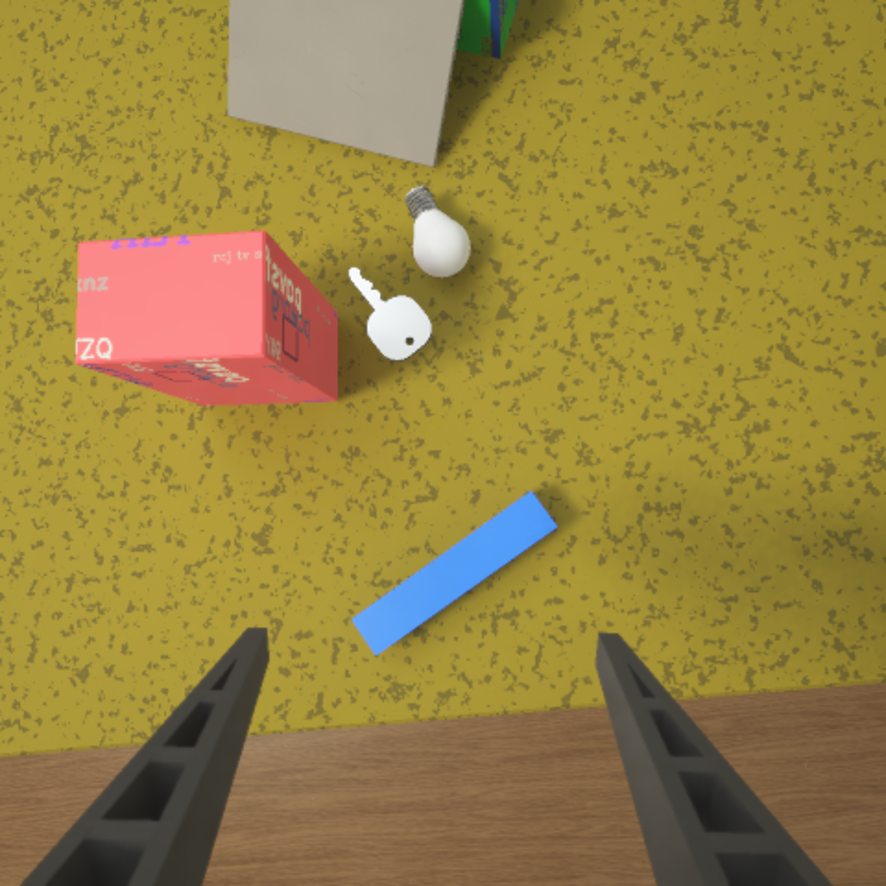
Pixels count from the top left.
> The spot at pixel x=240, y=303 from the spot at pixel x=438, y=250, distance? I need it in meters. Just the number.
0.10
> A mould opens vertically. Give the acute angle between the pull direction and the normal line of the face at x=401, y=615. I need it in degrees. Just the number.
0
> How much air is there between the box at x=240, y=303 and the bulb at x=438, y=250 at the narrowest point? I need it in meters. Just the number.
0.04
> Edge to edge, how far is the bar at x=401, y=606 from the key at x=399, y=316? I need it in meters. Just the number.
0.08
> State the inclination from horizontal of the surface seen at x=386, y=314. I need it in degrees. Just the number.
1
